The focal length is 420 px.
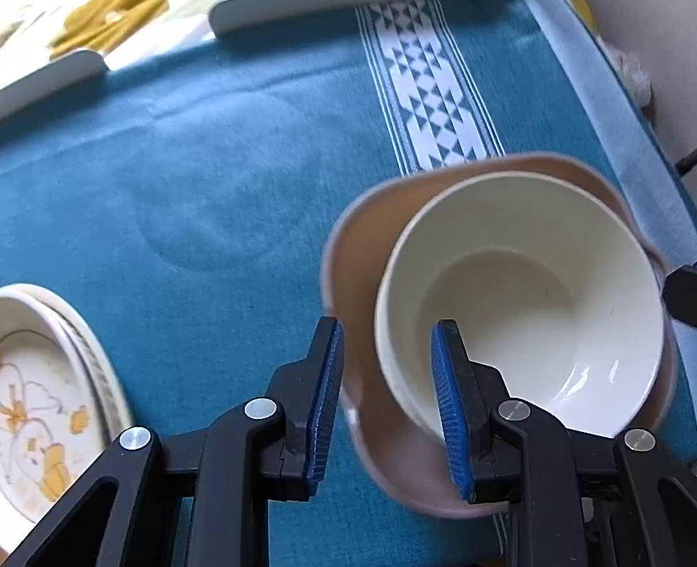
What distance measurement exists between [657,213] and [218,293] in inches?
10.56

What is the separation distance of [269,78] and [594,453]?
0.291 m

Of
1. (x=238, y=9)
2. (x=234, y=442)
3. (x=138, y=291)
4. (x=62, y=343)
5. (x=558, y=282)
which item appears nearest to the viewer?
(x=234, y=442)

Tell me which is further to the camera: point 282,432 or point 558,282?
point 558,282

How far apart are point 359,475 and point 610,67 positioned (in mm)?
283

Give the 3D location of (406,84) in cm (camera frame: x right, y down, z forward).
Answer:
(3.8, -13.4, 26.0)

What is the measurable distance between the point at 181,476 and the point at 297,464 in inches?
0.92

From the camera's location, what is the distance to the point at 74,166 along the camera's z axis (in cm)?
26.9

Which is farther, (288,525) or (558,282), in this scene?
(288,525)

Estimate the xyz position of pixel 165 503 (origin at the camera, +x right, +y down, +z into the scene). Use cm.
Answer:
(-3.6, 4.3, 6.8)

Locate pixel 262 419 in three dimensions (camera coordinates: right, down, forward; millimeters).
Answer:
(-17, 27, 80)

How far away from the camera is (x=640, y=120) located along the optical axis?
191mm

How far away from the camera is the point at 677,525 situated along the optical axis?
4.7cm

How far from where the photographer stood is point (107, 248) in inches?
9.81

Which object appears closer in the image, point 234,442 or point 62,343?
point 234,442

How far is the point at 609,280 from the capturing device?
0.135 m

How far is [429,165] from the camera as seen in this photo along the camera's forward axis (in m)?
0.245

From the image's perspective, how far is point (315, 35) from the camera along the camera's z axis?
0.907 ft

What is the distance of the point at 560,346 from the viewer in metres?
0.149

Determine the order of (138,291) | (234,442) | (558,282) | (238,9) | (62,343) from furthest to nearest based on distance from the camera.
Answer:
(238,9) > (138,291) > (62,343) > (558,282) > (234,442)

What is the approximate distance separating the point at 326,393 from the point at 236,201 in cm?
18.5

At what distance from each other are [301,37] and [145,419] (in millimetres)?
284

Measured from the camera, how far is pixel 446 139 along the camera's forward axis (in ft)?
0.812
